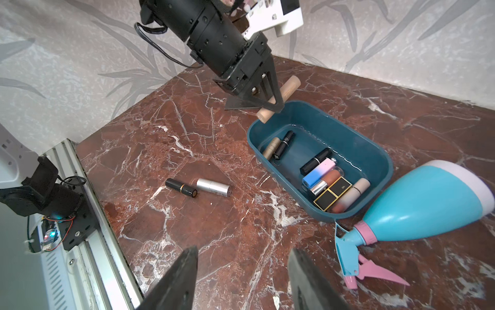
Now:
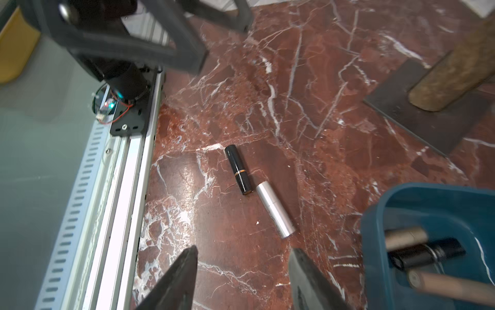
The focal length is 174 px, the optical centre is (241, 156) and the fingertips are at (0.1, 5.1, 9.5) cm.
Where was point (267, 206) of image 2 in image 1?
[209, 189]
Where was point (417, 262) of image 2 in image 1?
[282, 150]
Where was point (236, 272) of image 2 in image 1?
[216, 237]
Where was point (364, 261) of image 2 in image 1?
[268, 170]
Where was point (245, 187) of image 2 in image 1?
[192, 192]
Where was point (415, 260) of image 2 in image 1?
[281, 149]
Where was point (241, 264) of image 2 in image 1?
[216, 230]
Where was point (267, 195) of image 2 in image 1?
[205, 184]
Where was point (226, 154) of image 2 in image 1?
[169, 186]
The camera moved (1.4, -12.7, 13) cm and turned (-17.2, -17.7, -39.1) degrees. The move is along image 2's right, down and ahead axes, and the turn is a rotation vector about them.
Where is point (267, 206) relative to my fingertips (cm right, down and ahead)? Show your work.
In image 1: (209, 189)
Lens distortion: small
With the camera's turn undone = (209, 189) rotated by (17.2, 17.7, 39.1) degrees = (263, 130)
Disparity in y = 130 - 206 = -76 px
Pixels from centre = 130 - 156 = -26 px
Depth = (focal length * move down - pixels from centre * move ahead) / disparity = (174 * (-12.7) - (-26) * 13) / (-76) = (-2209.8 - (-338)) / (-76) = -1871.8 / (-76) = 24.6 cm
Right of the camera: about 3.6 cm
Down from the camera: about 6.6 cm
From the fingertips = (right, down, depth) - fingertips = (3.6, 6.6, 24.6) - (0.1, 5.1, 9.5) = (3.5, 1.5, 15.1) cm
Between the fingers? no
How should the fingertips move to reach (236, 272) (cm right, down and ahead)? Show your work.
In image 1: (216, 237)
Lens distortion: small
With the camera's turn undone = (216, 237) rotated by (17.2, 17.7, 39.1) degrees = (242, 169)
Disparity in y = 169 - 272 = -103 px
Pixels from centre = 169 - 156 = 13 px
Depth = (focal length * move down - pixels from centre * move ahead) / disparity = (174 * (-12.7) - 13 * 13) / (-103) = (-2209.8 - 169) / (-103) = -2378.8 / (-103) = 23.1 cm
Right of the camera: about -0.7 cm
Down from the camera: about 14.3 cm
From the fingertips = (right, down, depth) - fingertips = (-0.7, 14.3, 23.1) - (0.1, 5.1, 9.5) = (-0.8, 9.2, 13.6) cm
Between the fingers? no
